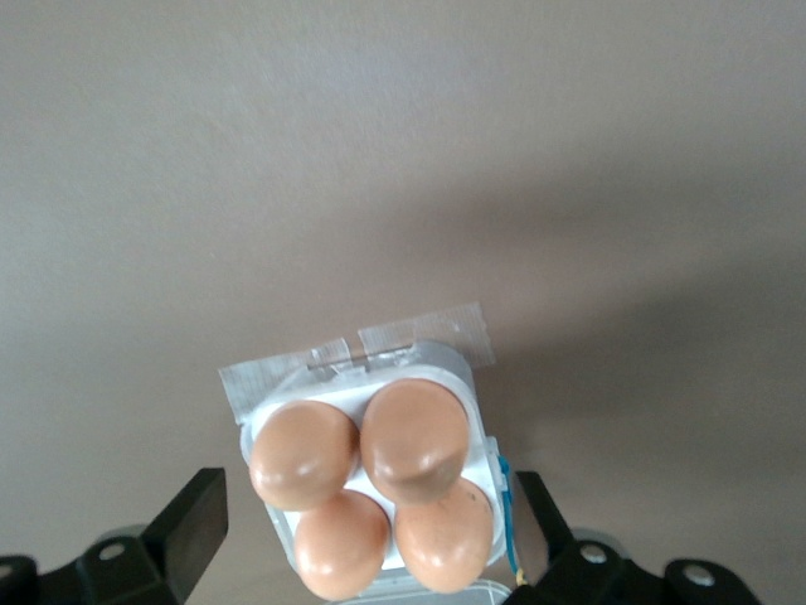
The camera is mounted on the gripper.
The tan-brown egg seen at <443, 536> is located 1.6 in from the end effector's fingertips.
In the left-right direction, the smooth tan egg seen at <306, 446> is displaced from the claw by 1.1 in to the left.
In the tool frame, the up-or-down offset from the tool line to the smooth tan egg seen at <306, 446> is 0.1 in up.
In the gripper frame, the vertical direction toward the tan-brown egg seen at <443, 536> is down.
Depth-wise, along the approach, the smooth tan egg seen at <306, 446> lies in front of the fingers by 0.9 in.
